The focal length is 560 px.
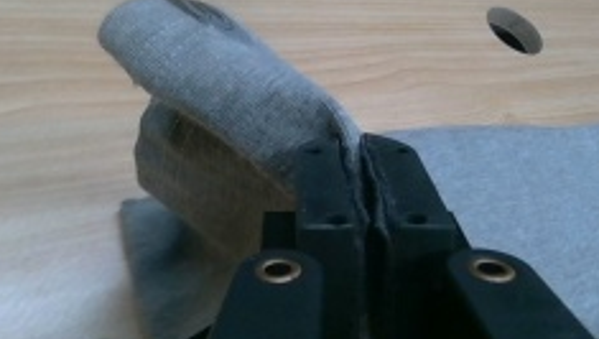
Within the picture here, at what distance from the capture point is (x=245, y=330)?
62 millimetres

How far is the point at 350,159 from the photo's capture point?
0.356 ft

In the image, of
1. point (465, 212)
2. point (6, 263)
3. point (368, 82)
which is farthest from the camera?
point (368, 82)

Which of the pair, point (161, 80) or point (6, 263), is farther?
point (6, 263)

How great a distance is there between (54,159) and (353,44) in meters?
0.189

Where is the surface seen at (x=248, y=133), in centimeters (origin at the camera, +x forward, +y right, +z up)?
(12.9, -1.2, 0.8)

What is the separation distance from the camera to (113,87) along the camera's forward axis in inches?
10.25

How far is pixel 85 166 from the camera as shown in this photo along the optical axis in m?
0.234

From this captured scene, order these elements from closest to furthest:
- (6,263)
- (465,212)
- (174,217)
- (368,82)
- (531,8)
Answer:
1. (6,263)
2. (174,217)
3. (465,212)
4. (368,82)
5. (531,8)

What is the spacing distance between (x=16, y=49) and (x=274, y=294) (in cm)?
23.6

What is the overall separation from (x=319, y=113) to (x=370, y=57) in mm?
228

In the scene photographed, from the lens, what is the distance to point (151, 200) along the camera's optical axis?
23.5 centimetres

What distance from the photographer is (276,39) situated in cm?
31.9

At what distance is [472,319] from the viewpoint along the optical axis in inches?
2.57

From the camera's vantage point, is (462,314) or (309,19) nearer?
(462,314)

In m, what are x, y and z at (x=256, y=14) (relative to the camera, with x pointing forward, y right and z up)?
(0.324, -0.026, 0.092)

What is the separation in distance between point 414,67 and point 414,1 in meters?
0.069

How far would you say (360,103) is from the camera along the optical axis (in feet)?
1.033

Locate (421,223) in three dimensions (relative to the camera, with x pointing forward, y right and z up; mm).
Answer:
(83, 18, -8)

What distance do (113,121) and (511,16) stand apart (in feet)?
1.081

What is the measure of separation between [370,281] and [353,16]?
0.292 meters

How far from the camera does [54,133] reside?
0.237 metres
